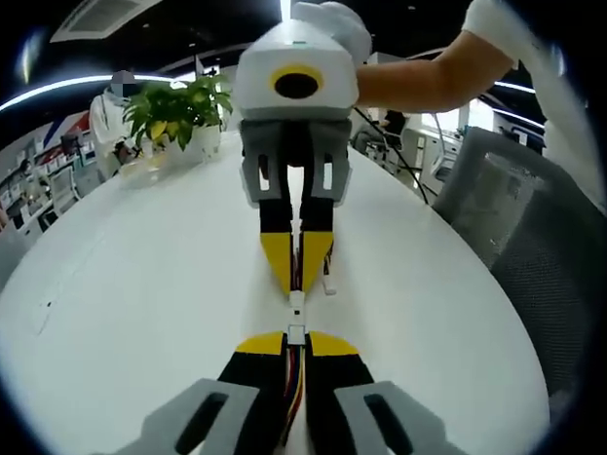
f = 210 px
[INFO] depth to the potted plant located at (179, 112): 42.9 cm
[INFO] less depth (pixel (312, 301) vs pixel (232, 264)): Pixel (312, 301)
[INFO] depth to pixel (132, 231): 24.7 cm
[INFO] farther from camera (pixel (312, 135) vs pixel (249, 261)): Pixel (249, 261)
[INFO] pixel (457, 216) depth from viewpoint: 24.6 cm
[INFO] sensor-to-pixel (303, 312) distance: 13.3 cm
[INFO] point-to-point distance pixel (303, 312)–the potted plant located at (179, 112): 59.1 cm
